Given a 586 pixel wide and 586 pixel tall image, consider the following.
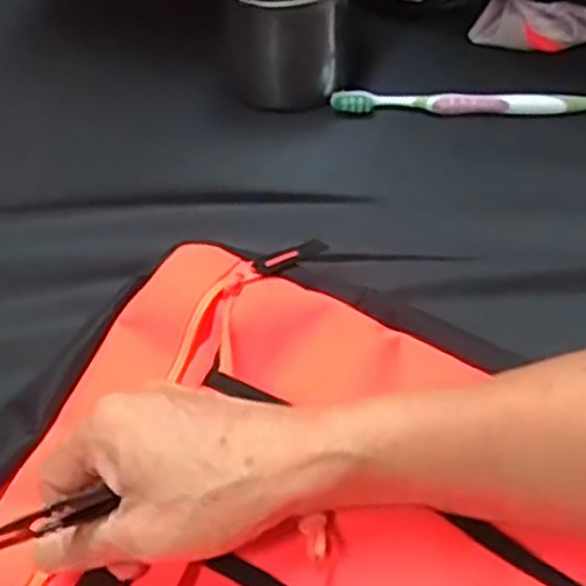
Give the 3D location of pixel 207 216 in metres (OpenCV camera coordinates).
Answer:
(-0.056, -0.050, 0.504)

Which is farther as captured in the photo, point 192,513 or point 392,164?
point 392,164

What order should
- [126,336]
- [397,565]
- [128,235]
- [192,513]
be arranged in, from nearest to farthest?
[192,513] → [397,565] → [126,336] → [128,235]

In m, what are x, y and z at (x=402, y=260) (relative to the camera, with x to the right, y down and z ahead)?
(0.066, -0.020, 0.473)

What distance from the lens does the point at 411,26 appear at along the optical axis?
0.636 m

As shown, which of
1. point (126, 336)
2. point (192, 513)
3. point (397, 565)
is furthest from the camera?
point (126, 336)

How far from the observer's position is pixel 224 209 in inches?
19.88

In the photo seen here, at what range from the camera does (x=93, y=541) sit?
31.6cm

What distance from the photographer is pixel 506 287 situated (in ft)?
1.496

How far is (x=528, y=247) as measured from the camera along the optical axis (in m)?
0.470

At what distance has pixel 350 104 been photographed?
57.0 cm

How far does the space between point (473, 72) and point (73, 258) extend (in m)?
0.364

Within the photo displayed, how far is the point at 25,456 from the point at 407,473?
0.184 metres

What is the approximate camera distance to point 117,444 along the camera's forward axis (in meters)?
0.309

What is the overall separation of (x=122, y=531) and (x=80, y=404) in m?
0.099

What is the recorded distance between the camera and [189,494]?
0.295 metres

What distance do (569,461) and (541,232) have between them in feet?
0.679

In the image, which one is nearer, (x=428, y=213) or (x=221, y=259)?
(x=221, y=259)

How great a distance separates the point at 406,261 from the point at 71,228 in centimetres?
21.7

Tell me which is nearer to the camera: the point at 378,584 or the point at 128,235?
the point at 378,584

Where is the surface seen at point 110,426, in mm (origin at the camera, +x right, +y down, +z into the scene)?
(-73, 53, 311)

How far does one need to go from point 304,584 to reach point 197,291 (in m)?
0.159

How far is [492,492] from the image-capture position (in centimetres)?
31.3
